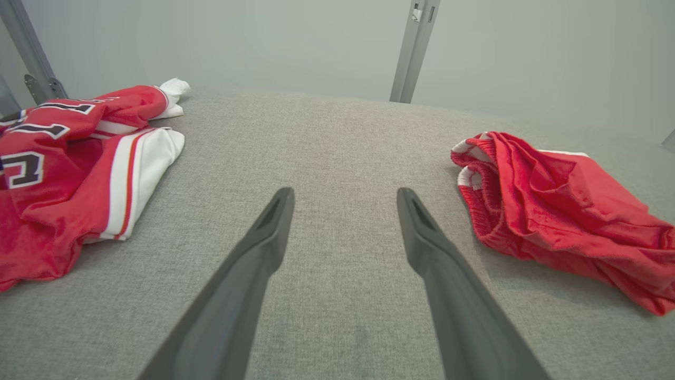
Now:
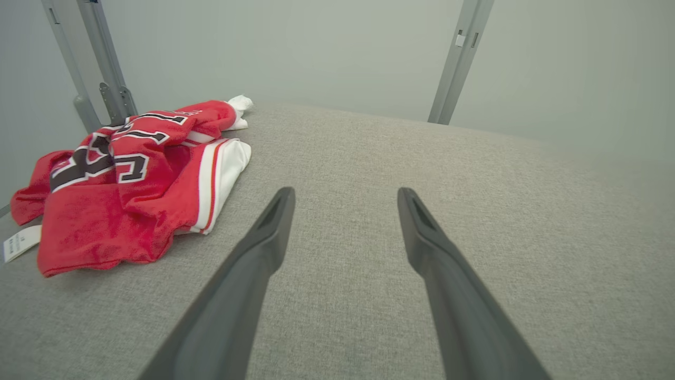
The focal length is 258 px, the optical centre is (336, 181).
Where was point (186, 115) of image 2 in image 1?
[95, 102]
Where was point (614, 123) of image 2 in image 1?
[566, 95]
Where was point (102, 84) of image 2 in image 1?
[27, 76]
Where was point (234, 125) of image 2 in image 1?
[166, 113]
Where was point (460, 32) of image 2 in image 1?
[416, 6]
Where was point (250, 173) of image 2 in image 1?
[183, 165]
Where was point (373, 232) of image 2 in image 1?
[320, 221]
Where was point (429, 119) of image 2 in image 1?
[391, 97]
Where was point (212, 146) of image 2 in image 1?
[130, 138]
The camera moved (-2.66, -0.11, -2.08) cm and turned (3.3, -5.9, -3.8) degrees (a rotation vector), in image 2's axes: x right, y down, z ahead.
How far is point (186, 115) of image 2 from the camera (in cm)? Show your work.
In image 1: (95, 102)
Lens distortion: too large to triangulate
Depth by eye ≈ 24.3 cm
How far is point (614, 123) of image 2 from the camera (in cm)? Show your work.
In image 1: (566, 95)
Lens distortion: too large to triangulate
Depth by eye ≈ 71.0 cm
